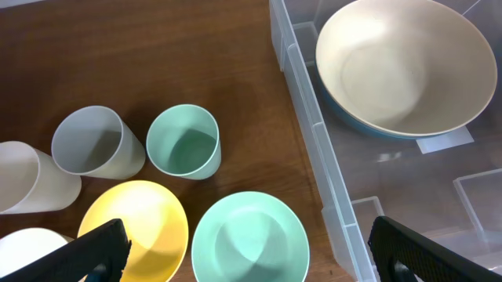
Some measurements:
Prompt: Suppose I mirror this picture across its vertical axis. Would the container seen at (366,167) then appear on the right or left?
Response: left

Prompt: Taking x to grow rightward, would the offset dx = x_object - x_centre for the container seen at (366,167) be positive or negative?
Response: positive

